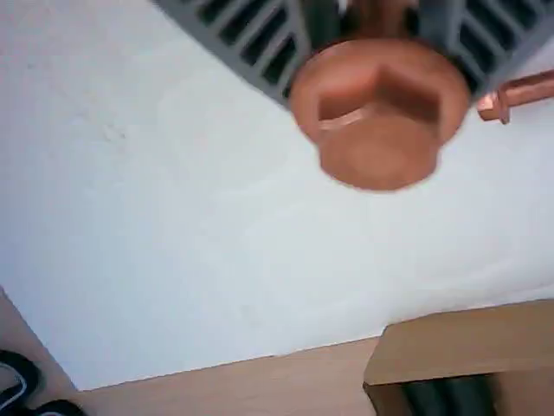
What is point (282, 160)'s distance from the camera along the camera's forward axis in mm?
244

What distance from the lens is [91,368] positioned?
0.257 metres

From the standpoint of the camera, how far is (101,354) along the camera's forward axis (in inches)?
10.30

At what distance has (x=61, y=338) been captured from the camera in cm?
26.0
